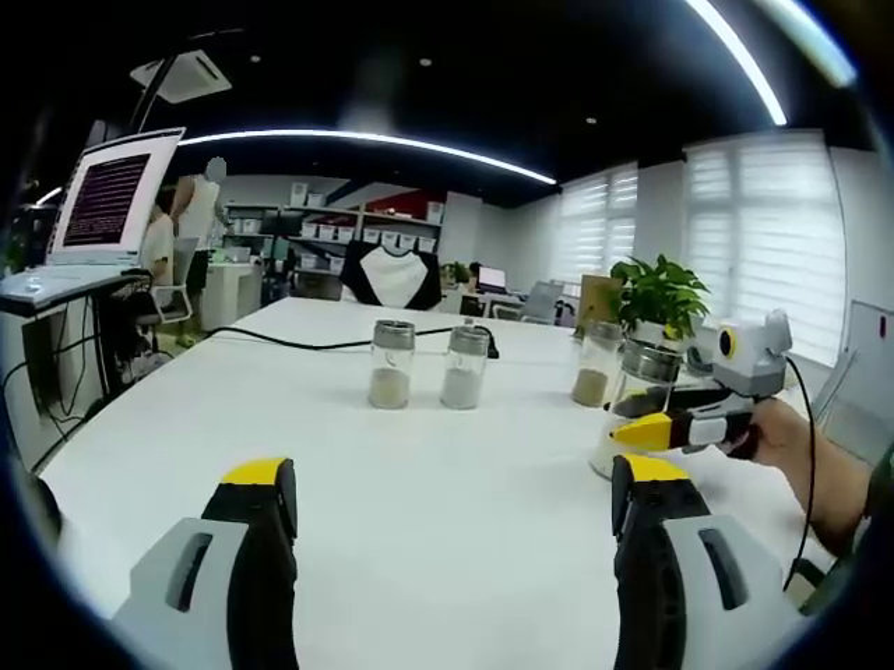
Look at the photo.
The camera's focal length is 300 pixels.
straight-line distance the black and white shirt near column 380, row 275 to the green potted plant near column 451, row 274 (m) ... 2.046
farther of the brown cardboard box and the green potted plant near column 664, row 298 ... brown cardboard box
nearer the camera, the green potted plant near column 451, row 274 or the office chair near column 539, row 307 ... office chair
